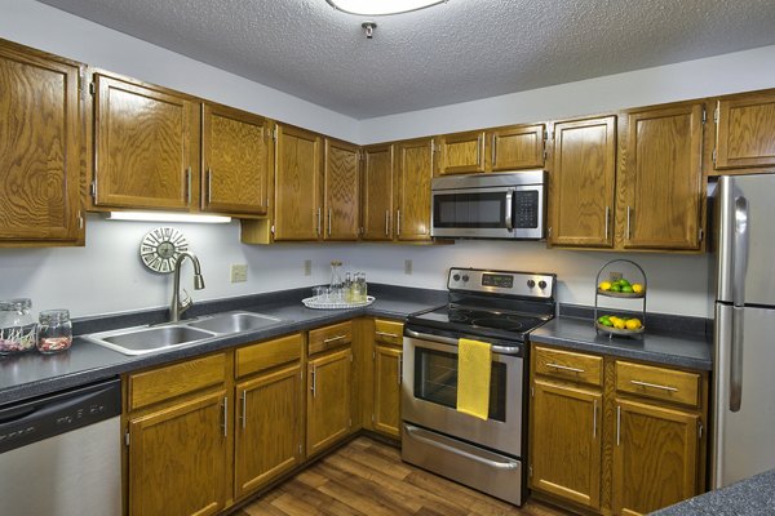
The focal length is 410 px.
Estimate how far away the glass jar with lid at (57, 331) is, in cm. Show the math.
Opposite edges: (54, 309), (54, 353)
Actual size ≈ 18.7 cm
Size in pixels = 353 - 309 = 44 px
Distance = focal length * actual size / size in pixels = 410 * 18.7 / 44 = 174.2 cm
